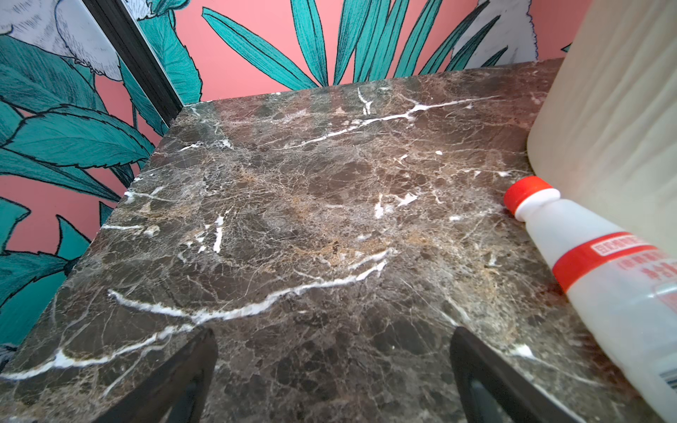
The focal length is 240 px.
Would you say the red-capped white bottle near (601, 293) is left or right of the gripper? Reply in plain English. -> Right, judging by the image.
Fingertips: closer than 49 cm to the bin near (604, 127)? -> yes
What is the remaining forward travel for the fingers to reach the red-capped white bottle near (601, 293)? Reply in plain English. -> Something like 2.9 cm.
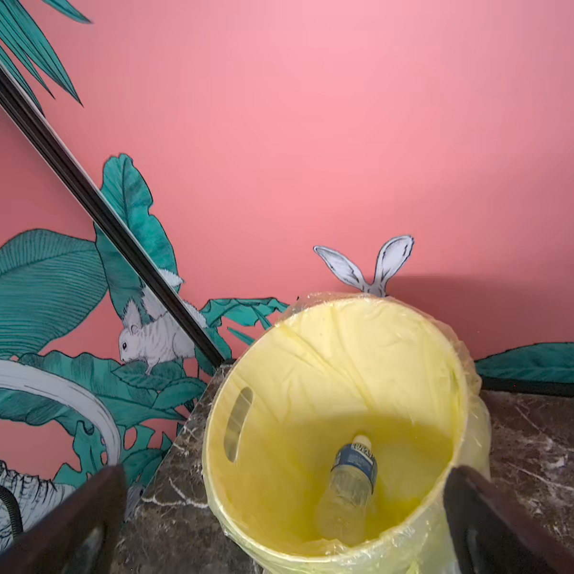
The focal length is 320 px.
Would you say the pale yellow plastic liner bag near (330, 357) is left or right of the gripper? Reply in plain English. -> Right, judging by the image.
What is the remaining forward travel for the fingers to reach the pale yellow plastic liner bag near (330, 357)? Reply in plain English. -> Something like 28.6 cm.
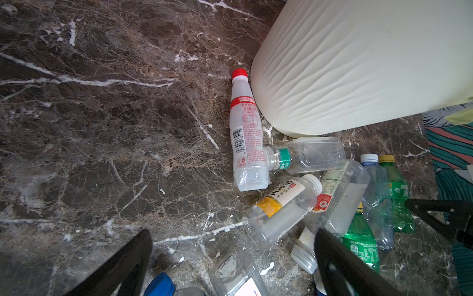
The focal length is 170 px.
Would you say the red-capped bottle near (245, 133) is left or right of the gripper? Reply in plain English. -> Right, judging by the image.
What is the remaining forward travel for the fingers to reach the red-capped bottle near (245, 133)? Reply in plain English. -> Something like 17.3 cm.
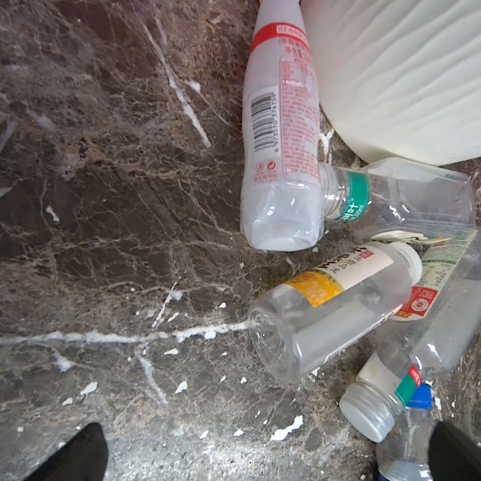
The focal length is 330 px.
Would you say the yellow-label bottle near (328, 304) is left or right of the gripper? Reply in plain English. -> Right, judging by the image.
What is the remaining forward travel for the fingers to reach the red-cap bottle near (279, 121)? Reply in plain English. -> Something like 15.7 cm.
